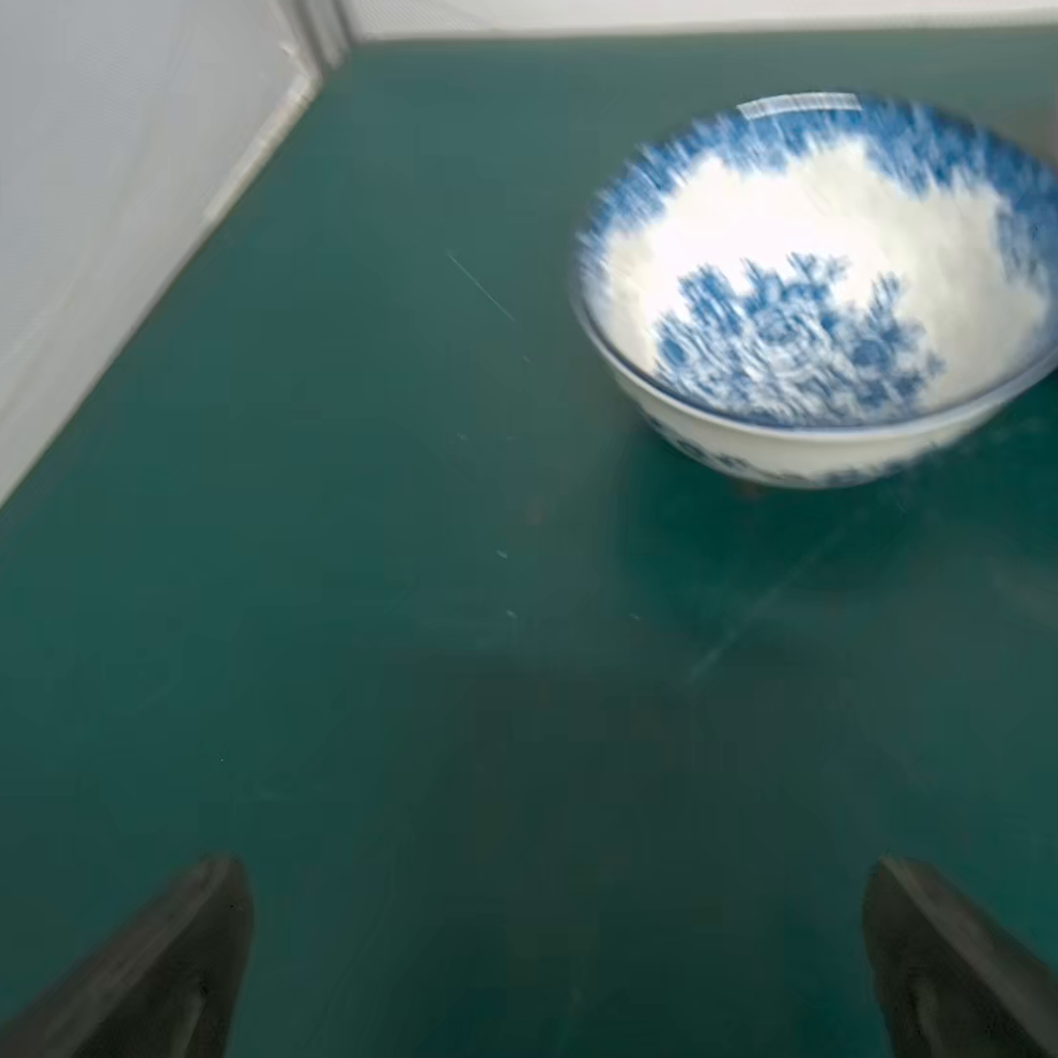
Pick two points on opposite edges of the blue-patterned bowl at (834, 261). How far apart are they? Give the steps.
True span ≈ 12.3 cm
Opposite edges: (620, 381), (1053, 168)
Span in the image = sqrt((1053 - 620)^2 + (381 - 168)^2) = 483 px
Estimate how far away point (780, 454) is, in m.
0.147
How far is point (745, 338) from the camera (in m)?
0.207
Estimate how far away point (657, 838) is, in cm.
14.4
